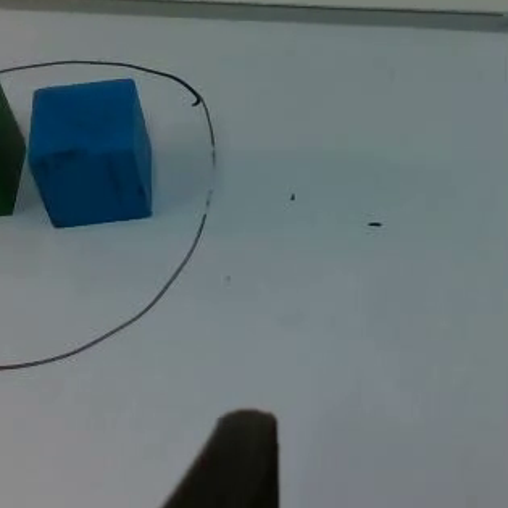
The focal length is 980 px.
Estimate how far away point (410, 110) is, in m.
0.529
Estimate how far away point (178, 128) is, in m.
0.529
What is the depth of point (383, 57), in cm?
55.9
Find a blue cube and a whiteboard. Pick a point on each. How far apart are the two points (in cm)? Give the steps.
Blue cube: at (87, 136), depth ≈ 45.2 cm
Whiteboard: at (345, 302), depth ≈ 44.9 cm
Offset across the image ≈ 14.1 cm
Depth offset = 45.2 - 44.9 = 0.3 cm
Distance = √(offset across the image² + depth offset²) = √(14.1² + 0.3²) = 14.1 cm
